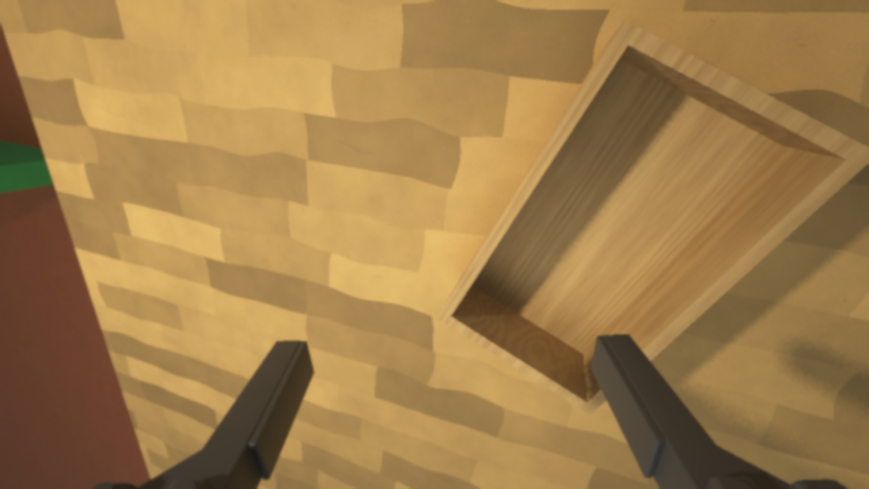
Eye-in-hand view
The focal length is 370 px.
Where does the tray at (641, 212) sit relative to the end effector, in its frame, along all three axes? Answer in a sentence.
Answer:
From the current fingertip position, the tray is reached by moving 3.7 inches right, 0.4 inches up and 3.4 inches forward.
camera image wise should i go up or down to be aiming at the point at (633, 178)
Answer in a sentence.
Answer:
In the camera picture, the vertical way to aim at the point at (633, 178) is up.
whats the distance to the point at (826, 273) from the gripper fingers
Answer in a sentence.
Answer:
From the end effector fingertips to the point at (826, 273) it is 7.2 inches.
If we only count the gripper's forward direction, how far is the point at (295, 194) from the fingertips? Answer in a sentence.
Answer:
Looking down the gripper's axis, the fingertips are behind the point at (295, 194) by 5.8 inches.
